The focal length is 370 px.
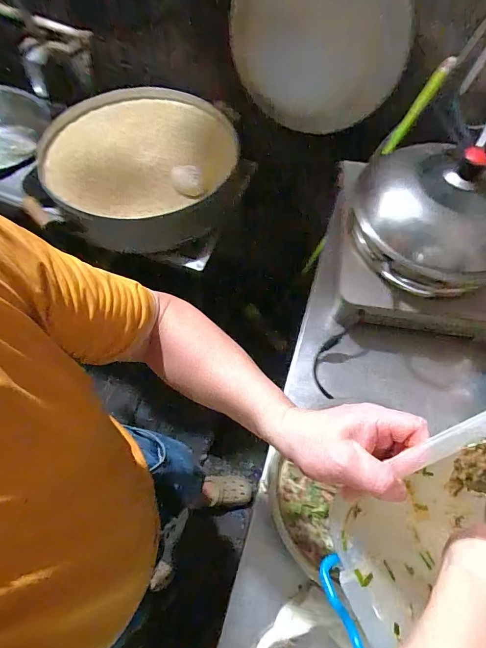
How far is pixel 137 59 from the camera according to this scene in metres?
1.007

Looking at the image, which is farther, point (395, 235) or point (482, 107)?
point (482, 107)

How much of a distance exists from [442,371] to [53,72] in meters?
1.248

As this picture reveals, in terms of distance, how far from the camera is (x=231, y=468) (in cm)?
139.9

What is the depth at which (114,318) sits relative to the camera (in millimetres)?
366

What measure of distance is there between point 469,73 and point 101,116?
93.7cm

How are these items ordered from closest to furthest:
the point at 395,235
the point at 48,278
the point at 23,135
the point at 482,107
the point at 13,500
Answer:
the point at 13,500 < the point at 48,278 < the point at 395,235 < the point at 482,107 < the point at 23,135

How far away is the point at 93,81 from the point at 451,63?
36.86 inches

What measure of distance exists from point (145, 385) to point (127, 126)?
0.927 meters

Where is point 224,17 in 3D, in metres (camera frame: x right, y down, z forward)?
(-0.044, -0.717, 0.869)

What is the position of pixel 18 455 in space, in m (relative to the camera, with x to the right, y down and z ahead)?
(-0.164, 0.096, 0.271)

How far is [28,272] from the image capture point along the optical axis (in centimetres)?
29.3

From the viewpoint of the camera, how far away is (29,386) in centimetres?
28.4

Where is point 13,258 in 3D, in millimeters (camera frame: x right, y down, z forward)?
(-176, -50, 285)

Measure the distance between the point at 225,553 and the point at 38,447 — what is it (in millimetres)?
1205

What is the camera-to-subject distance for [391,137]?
0.948 m

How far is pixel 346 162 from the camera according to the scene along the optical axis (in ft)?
2.918

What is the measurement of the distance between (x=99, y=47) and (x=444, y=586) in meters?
1.323

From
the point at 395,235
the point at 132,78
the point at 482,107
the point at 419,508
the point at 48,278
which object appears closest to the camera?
the point at 48,278

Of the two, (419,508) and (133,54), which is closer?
(419,508)

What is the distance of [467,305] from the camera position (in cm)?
71.5

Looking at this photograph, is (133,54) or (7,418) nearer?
(7,418)

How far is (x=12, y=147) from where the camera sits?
1.187 meters
